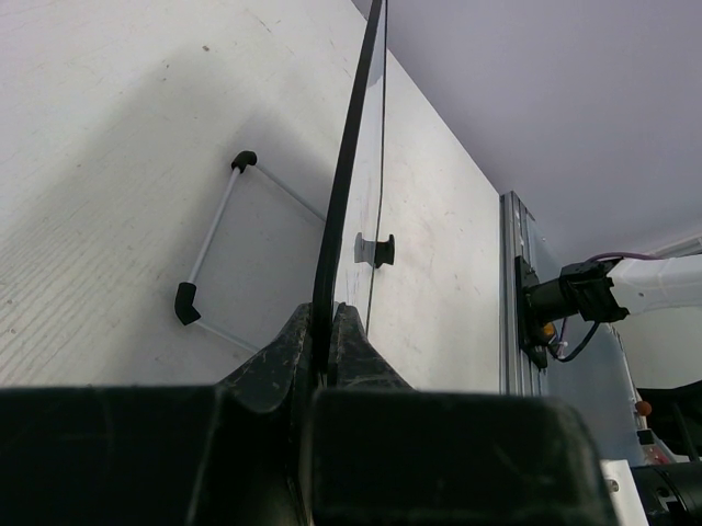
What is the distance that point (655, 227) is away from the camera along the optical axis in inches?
33.78

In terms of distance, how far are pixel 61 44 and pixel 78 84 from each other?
0.029 meters

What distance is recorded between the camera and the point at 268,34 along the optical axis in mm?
441

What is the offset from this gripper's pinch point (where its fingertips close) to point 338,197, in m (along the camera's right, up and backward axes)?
(0.004, 0.039, 0.009)

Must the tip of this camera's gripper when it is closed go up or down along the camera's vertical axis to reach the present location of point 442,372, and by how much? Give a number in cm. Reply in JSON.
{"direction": "down", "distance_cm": 9.1}

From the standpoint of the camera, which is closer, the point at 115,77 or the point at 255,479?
the point at 255,479

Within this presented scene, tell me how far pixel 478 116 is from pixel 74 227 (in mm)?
733

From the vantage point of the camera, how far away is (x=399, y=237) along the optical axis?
47.9 centimetres

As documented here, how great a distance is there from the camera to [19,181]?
0.219 meters

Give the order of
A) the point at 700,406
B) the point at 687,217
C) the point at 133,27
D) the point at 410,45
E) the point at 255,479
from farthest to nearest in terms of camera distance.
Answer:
the point at 700,406 > the point at 687,217 > the point at 410,45 > the point at 133,27 > the point at 255,479

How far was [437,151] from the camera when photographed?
26.00 inches

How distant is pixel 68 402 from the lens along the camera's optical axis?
0.033 m

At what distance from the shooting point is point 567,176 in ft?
2.744

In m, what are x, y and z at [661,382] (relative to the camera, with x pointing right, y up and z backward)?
(1.054, -0.382, -1.405)

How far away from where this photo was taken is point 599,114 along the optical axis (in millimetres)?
740

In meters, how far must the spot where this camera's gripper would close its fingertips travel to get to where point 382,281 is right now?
0.278

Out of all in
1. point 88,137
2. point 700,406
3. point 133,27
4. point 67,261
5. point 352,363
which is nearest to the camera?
point 352,363

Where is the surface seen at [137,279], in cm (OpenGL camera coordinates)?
(-11.8, -0.7, -24.6)

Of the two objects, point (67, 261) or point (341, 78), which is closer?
point (67, 261)

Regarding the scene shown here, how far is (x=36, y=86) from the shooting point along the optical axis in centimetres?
24.4

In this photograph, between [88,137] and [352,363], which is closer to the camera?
[352,363]

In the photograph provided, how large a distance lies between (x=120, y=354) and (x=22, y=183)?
0.333 feet

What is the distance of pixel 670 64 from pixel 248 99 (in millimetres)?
678

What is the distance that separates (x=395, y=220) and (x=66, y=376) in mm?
357

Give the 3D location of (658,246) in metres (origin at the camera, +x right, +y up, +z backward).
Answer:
(0.660, 0.044, -0.889)

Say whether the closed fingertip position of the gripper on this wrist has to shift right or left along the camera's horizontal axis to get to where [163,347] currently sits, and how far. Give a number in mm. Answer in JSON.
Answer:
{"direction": "left", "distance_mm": 96}

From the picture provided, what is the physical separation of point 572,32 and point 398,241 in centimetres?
49.2
